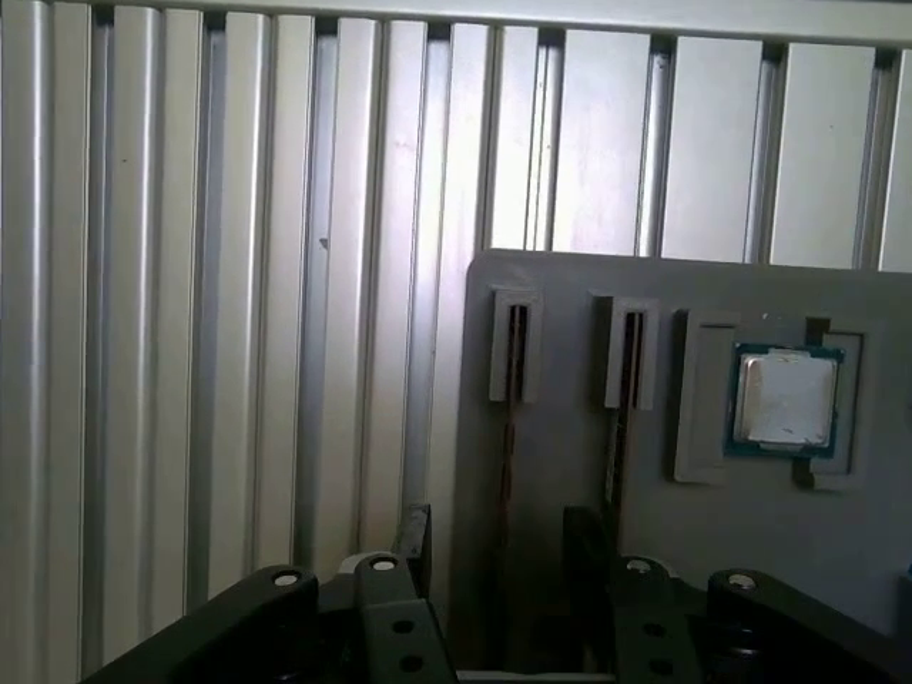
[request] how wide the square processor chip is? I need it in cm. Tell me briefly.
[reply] Width-wise, the square processor chip comes in at 3.4 centimetres.
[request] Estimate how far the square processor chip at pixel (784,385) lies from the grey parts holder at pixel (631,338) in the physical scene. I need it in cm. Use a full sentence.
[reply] Taking depth into account, the grey parts holder at pixel (631,338) and the square processor chip at pixel (784,385) are 5.2 centimetres apart.
